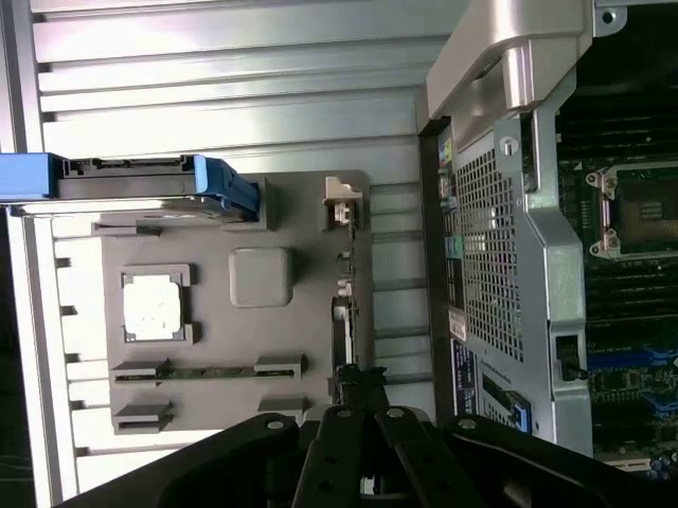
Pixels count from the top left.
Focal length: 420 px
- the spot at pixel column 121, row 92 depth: 33.7 centimeters
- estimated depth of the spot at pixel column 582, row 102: 32.1 centimeters
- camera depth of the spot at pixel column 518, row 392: 21.2 centimeters
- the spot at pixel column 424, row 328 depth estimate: 34.6 centimeters
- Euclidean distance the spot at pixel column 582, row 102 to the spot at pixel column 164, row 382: 38.8 centimeters
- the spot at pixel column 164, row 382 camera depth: 31.6 centimeters
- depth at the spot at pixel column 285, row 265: 19.9 centimeters
